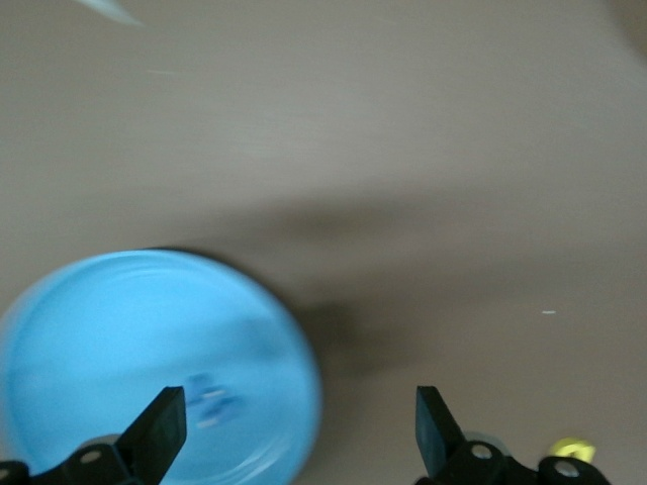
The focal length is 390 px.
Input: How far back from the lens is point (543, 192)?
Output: Relative to the camera, point (543, 192) sits at a depth of 257 millimetres.
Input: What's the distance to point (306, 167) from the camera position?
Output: Point (306, 167) has a depth from the camera of 247 millimetres.
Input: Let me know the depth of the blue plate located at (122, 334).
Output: Seen from the camera, the blue plate located at (122, 334) lies at a depth of 255 millimetres.
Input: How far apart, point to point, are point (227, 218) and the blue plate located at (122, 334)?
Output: A straight line from point (227, 218) to the blue plate located at (122, 334) would be 104 millimetres long.
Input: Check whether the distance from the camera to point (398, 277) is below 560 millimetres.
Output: yep
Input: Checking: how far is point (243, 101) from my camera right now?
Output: Measured from the camera, point (243, 101) is 238 millimetres away.
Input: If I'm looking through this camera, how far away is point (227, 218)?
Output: Point (227, 218) lies at roughly 251 millimetres from the camera.
